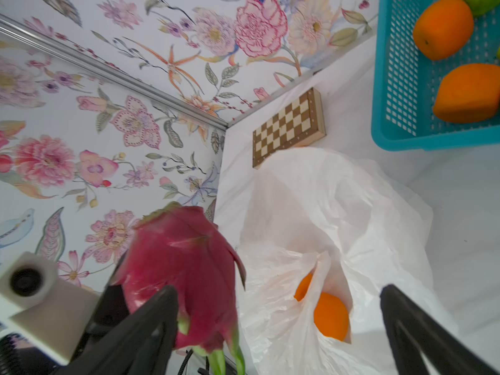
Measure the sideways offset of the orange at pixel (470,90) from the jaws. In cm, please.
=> right 24cm
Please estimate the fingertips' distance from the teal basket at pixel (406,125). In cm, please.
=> about 33cm
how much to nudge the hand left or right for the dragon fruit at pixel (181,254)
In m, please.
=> left 0.07m
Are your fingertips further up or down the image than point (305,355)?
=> up
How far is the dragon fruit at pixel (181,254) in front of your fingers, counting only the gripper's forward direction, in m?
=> about 0.05m
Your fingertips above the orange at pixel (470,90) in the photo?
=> no
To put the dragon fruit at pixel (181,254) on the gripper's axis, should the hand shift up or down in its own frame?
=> down
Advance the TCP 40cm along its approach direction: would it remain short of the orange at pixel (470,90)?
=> no
